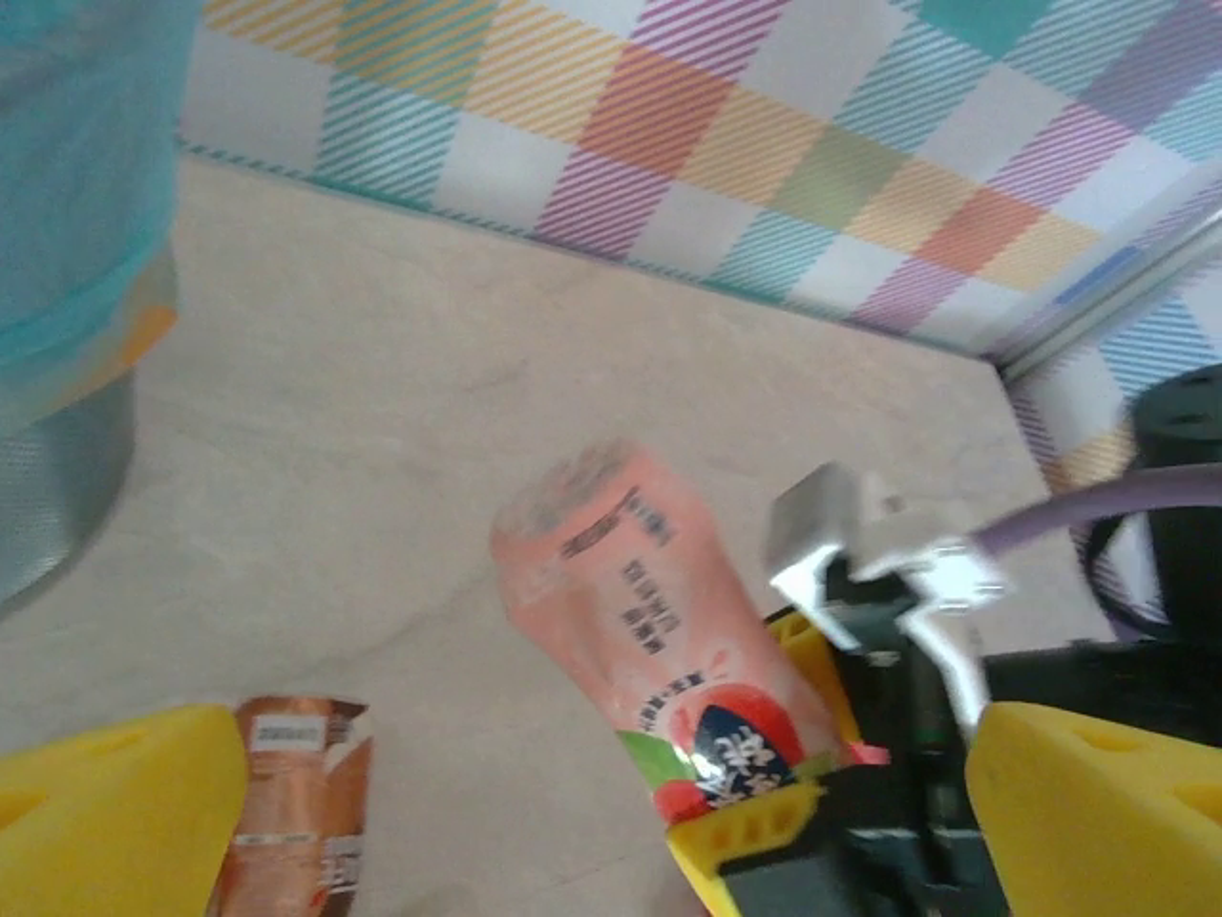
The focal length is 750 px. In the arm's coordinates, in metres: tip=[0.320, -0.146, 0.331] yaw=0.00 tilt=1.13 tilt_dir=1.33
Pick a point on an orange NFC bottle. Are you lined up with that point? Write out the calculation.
Orange NFC bottle: pixel (621, 583)
Spot straight below the gripper: below the image
Offset right in the image ≈ 0.050 m
Offset up in the image ≈ 0.071 m
Image right, in the arm's axes = (cos(yaw), sin(yaw)) = (cos(0.00), sin(0.00)) = (1.000, 0.000)
Image up, in the arm's axes = (-sin(yaw), cos(yaw)) = (0.000, 1.000)
Move = offset right · image right + offset up · image up = 0.050 · (1.000, 0.000) + 0.071 · (0.000, 1.000) = (0.050, 0.071) m
Goal = tip + move = (0.320, -0.146) + (0.050, 0.071) = (0.370, -0.075) m
Distance to move = √(0.050² + 0.071²) = 0.087 m
Lined up (within 0.02 m)? 0.087 ≥ 0.02, so no
